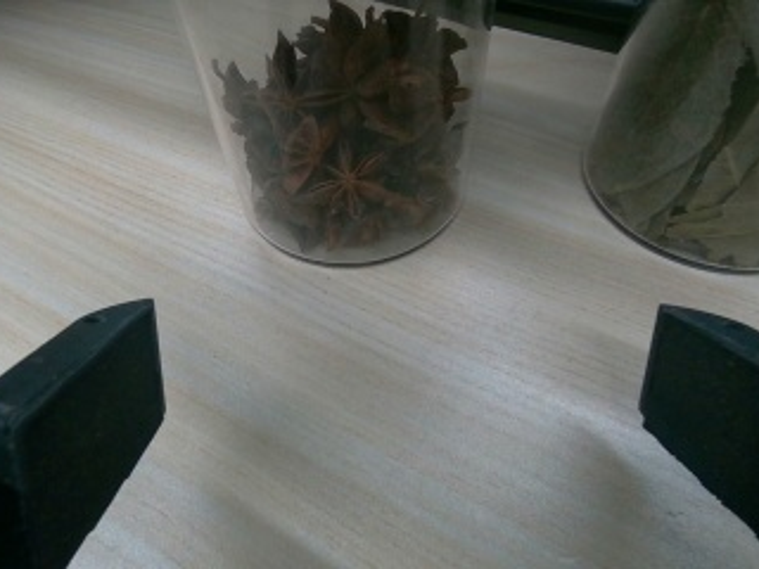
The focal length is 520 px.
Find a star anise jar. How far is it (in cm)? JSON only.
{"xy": [352, 131], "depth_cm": 10.4}
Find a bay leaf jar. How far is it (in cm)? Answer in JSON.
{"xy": [738, 131], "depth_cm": 10.0}
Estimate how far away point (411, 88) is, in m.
0.10
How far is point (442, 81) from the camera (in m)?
0.10
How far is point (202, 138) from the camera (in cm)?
16.7
